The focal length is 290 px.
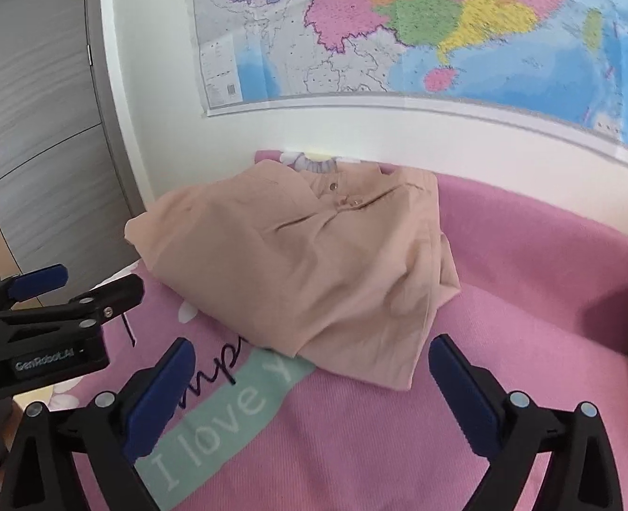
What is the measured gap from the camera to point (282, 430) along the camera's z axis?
6.56 inches

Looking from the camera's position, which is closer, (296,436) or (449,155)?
(296,436)

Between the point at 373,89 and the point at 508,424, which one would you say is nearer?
the point at 508,424

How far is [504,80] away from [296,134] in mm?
301

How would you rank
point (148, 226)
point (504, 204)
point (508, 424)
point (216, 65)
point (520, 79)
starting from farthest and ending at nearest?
point (216, 65) → point (148, 226) → point (504, 204) → point (520, 79) → point (508, 424)

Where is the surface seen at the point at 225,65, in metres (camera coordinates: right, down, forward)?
(-0.163, -0.351, 0.431)

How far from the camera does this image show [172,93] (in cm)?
60.2

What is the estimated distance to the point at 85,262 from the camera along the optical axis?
975 mm

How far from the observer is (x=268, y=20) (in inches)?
12.70

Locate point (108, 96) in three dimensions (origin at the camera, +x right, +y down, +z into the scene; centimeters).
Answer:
(-86.6, -67.2, 85.1)

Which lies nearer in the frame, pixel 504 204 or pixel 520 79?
pixel 520 79

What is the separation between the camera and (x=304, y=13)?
0.283m

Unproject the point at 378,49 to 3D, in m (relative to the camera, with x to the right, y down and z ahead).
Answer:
(0.074, -0.232, 0.260)

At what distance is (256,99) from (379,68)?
0.234 m

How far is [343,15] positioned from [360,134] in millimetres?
160

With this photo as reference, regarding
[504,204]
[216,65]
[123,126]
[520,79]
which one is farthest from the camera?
[123,126]

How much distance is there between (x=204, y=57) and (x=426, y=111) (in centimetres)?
46.2

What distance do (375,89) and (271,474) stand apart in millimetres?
375

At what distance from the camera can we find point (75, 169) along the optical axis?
0.852 meters

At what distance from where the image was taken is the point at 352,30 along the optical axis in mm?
263

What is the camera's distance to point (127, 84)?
805mm

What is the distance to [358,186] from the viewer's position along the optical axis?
1.143 feet

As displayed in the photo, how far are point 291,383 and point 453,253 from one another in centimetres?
22.3
